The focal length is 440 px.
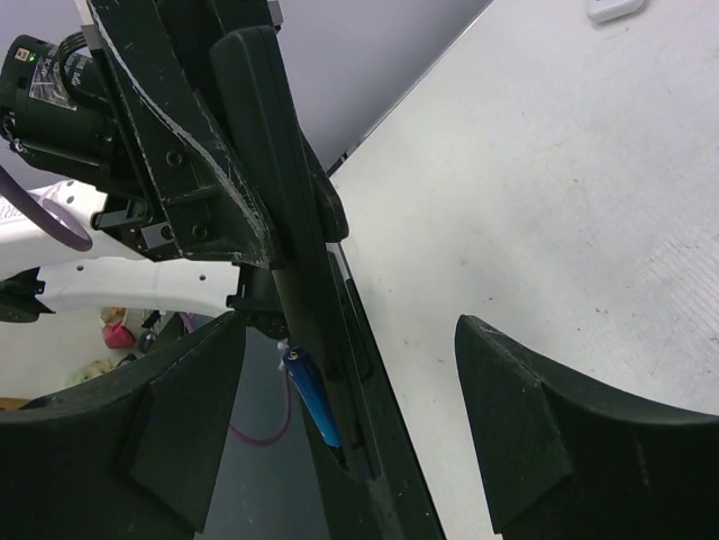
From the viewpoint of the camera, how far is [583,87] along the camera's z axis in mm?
433

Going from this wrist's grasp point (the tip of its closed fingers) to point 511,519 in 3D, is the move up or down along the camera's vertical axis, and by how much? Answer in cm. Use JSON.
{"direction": "down", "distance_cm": 3.7}

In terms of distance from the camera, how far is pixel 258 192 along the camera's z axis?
126mm

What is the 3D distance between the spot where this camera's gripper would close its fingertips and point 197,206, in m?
0.080

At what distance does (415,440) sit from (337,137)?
480 mm

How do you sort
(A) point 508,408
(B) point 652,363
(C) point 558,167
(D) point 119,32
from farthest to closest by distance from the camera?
(C) point 558,167
(B) point 652,363
(D) point 119,32
(A) point 508,408

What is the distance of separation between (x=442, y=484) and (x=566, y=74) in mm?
422

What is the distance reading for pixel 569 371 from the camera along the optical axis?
0.310 feet

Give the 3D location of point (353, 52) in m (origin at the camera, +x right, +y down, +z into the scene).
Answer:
(-0.005, -0.304, 0.619)

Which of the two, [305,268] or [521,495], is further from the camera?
[305,268]

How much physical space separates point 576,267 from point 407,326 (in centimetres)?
18.6

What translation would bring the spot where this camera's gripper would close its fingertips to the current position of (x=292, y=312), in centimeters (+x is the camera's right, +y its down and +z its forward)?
(-1.8, -0.5, -0.7)

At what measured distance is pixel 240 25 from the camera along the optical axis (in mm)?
168

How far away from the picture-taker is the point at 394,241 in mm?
550

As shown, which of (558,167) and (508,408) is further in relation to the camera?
(558,167)

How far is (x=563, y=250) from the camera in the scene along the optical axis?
394 millimetres

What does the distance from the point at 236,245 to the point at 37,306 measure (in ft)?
1.302

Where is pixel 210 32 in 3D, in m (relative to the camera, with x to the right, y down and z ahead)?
(-0.057, -0.091, 0.169)

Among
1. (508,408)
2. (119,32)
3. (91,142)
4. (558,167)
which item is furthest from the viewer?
(558,167)

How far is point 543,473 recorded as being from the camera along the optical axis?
0.267ft

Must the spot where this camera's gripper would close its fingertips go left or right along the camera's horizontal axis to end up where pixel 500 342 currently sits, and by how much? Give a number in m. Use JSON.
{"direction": "right", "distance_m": 0.040}

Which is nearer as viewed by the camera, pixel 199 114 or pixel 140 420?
pixel 140 420

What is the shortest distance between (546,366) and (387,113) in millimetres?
618

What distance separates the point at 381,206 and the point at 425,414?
0.903ft

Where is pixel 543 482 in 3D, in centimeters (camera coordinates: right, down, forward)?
(3.5, 4.0, 8.1)

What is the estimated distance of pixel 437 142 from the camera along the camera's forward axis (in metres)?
0.554

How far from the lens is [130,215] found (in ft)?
0.984
